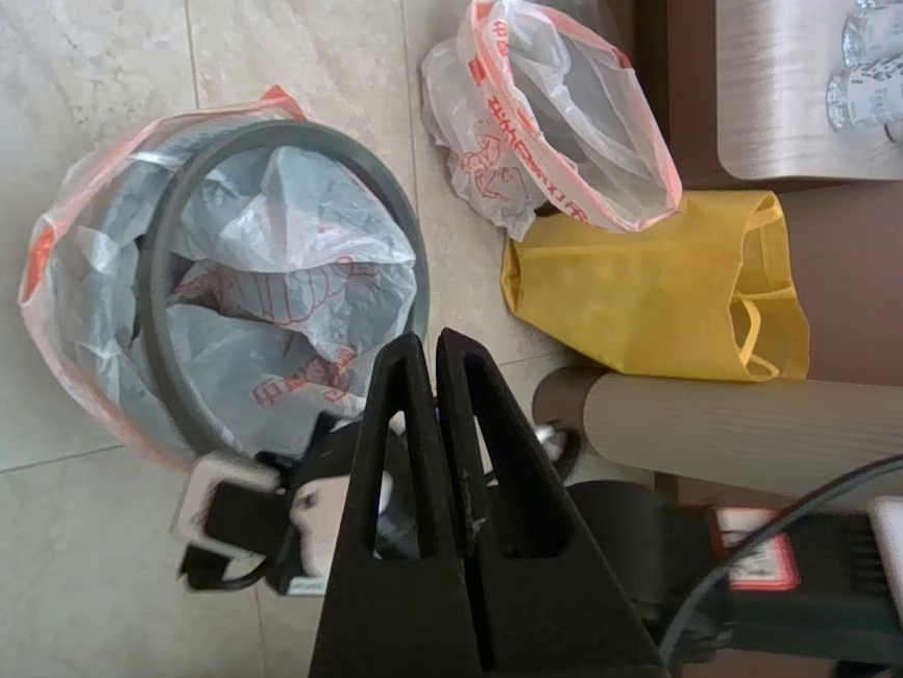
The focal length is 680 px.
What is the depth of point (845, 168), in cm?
79.9
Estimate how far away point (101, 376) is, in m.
0.424
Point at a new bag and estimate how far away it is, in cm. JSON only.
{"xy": [292, 262], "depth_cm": 49.8}
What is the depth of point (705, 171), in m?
1.104
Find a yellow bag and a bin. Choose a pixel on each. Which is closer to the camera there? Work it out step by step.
Yellow bag: pixel (647, 282), depth ≈ 87.8 cm
Bin: pixel (94, 314), depth ≈ 41.8 cm
Comparison: 41.8 < 87.8
Closer to the camera: bin
